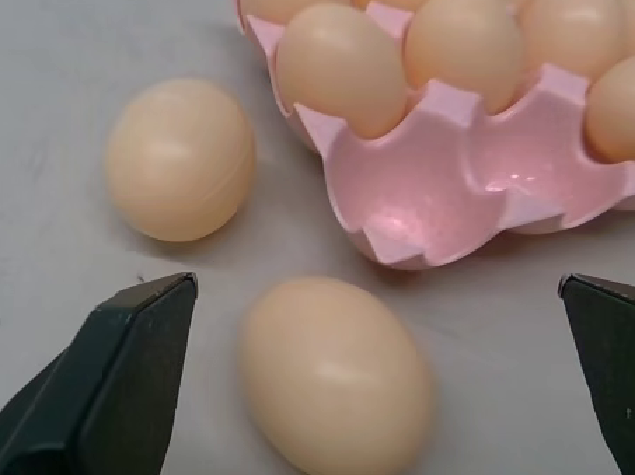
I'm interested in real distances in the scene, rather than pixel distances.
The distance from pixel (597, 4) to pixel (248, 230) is 5.8 inches.
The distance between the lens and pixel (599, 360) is 3.5 inches.
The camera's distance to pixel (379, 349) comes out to 4.7 inches.
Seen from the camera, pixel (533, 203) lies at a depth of 6.3 inches.
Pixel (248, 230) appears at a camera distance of 7.0 inches.
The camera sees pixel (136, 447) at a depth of 2.8 inches.
